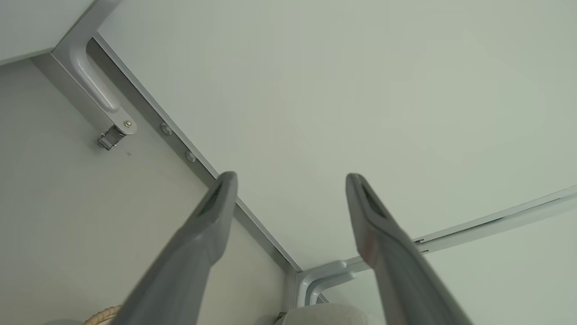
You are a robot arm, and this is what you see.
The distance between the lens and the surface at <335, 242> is 83.5 centimetres.
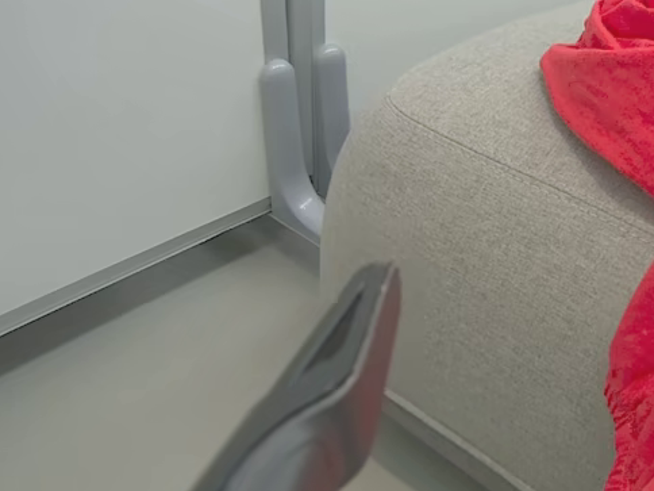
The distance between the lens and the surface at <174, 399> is 62.5 centimetres.
